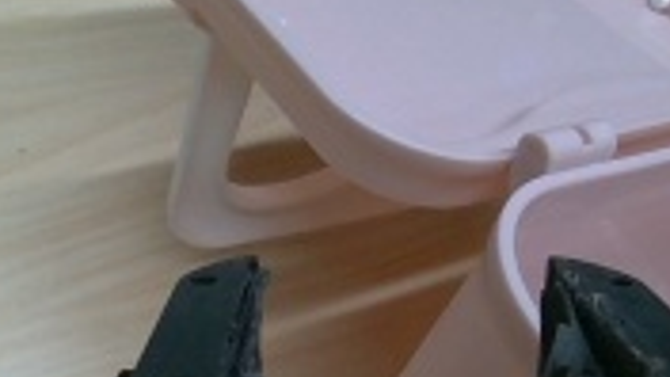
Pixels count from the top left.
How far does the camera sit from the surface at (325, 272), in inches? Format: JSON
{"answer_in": 11.5}
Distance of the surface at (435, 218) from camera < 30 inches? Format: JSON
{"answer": true}
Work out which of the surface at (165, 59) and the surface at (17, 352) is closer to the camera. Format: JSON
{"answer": "surface at (17, 352)"}
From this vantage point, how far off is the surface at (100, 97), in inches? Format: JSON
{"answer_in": 12.4}
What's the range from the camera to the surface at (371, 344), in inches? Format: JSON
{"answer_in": 10.9}
